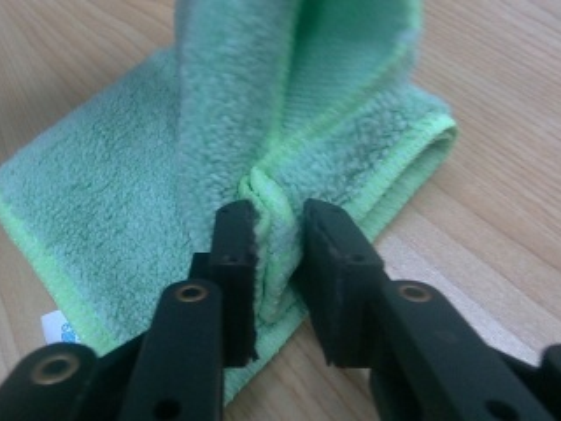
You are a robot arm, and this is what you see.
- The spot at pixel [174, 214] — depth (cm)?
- approximately 11.3 centimetres
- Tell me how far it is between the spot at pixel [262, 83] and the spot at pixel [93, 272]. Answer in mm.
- approximately 73 millimetres
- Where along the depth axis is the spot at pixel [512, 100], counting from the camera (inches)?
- approximately 5.4 inches
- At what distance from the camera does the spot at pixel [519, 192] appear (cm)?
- approximately 12.1 centimetres
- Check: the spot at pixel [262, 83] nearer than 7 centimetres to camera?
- no
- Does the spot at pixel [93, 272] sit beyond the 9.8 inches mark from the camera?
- no
